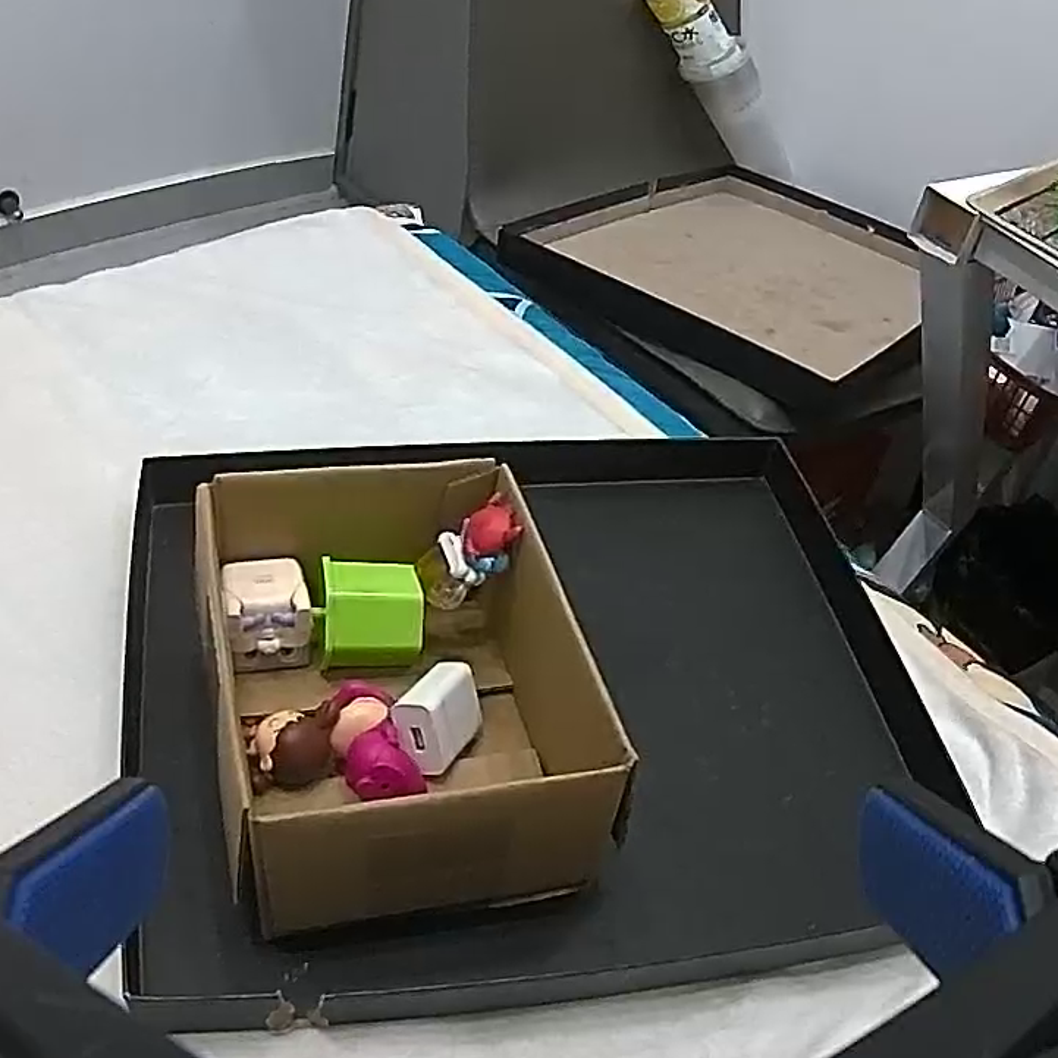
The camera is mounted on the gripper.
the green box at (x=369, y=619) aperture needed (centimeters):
5.0
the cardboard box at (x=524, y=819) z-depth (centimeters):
42.0
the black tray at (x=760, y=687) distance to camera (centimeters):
60.9
